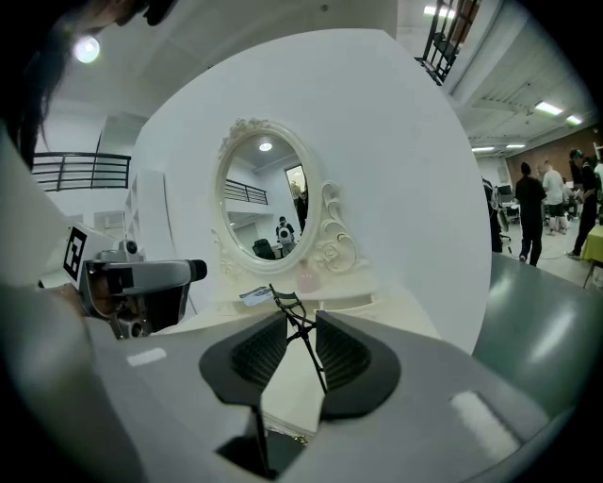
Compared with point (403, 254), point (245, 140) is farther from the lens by 4.4 inches.
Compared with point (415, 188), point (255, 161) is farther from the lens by 7.3 inches.
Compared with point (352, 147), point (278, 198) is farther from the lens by 5.8 inches.
